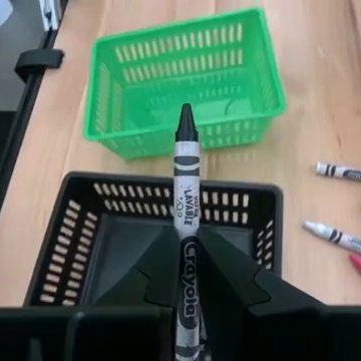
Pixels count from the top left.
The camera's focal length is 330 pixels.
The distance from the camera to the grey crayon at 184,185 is 10 centimeters.
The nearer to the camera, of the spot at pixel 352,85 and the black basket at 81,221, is the black basket at 81,221.
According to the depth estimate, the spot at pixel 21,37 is 154 centimeters from the camera.
